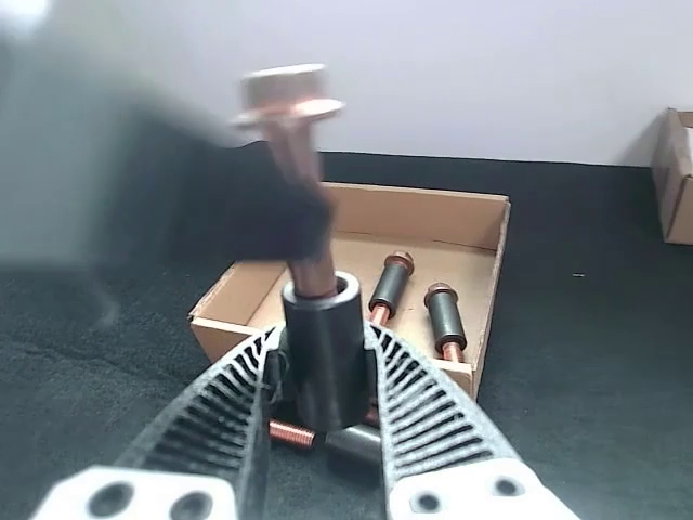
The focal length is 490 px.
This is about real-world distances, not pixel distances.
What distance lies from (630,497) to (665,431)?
0.042m

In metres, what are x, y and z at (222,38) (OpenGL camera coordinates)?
(-0.117, 0.208, -0.480)

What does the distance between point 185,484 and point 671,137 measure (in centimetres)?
40.2

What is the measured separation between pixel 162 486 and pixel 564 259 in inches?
12.84

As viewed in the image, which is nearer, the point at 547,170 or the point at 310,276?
the point at 310,276

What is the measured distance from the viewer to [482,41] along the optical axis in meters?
0.408

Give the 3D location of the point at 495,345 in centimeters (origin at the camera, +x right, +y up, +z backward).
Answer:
(9.0, -5.4, -29.1)

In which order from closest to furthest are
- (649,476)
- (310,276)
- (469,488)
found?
(469,488) < (310,276) < (649,476)

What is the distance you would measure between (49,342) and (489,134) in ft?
1.309

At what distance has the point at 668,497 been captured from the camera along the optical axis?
0.683 ft

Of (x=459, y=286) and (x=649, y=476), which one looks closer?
(x=649, y=476)

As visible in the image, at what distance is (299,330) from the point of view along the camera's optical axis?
11.6 centimetres

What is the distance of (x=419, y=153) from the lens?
1.600 feet

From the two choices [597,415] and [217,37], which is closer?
[597,415]

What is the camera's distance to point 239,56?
48.6cm

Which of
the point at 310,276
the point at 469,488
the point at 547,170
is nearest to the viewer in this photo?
the point at 469,488

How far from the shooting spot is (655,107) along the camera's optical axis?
39.6cm

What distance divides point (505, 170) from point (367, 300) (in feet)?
0.697

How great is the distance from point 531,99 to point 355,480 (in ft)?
1.124

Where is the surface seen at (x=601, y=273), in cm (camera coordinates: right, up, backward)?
(17.1, -1.4, -32.7)

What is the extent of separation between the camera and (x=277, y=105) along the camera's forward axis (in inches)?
3.59

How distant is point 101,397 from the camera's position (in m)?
0.304

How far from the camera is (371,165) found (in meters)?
0.496
